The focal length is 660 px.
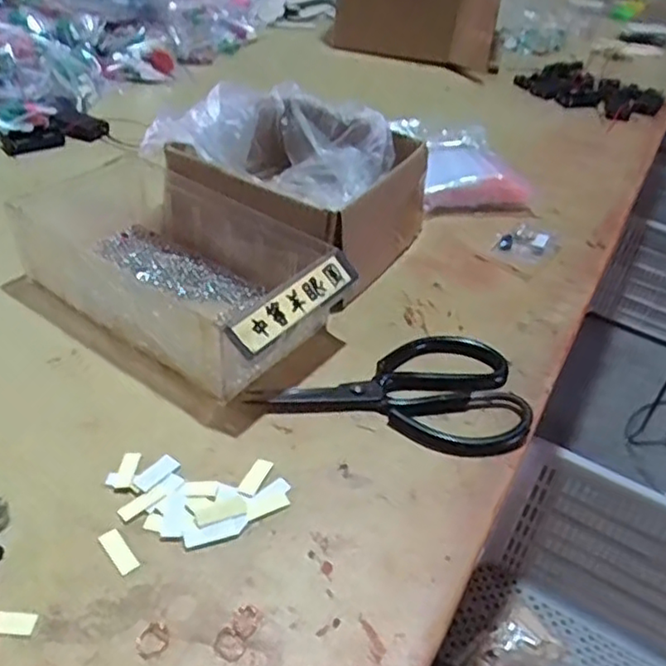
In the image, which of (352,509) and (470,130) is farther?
(470,130)

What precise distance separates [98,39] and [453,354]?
0.672 metres

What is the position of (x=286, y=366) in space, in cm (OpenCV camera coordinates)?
(-3.4, 2.4, 47.6)

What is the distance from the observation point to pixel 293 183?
0.630m

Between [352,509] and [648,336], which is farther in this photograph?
[648,336]

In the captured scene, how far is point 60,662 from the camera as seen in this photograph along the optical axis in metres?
0.305

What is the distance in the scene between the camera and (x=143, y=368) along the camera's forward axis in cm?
45.8

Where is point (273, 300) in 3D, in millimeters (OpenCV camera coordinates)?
(-38, -21, 428)

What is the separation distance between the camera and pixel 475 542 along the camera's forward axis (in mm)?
369

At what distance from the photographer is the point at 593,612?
1117 mm

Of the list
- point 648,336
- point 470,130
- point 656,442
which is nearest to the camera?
point 470,130

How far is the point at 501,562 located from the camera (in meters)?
1.180

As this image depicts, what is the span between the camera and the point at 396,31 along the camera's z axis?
1.028 m

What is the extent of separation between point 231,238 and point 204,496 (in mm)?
231

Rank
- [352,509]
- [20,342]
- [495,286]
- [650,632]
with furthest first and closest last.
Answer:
[650,632] > [495,286] > [20,342] > [352,509]

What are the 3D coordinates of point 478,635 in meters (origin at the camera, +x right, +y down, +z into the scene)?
(0.241, 0.501, 1.094)

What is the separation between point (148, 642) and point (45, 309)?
0.917ft

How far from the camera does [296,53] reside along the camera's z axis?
1.113m

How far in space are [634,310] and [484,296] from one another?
1390 mm

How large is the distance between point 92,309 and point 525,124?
69.8cm

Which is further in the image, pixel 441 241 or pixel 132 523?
pixel 441 241

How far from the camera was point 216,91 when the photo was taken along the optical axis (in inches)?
22.33

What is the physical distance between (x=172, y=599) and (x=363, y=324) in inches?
10.02
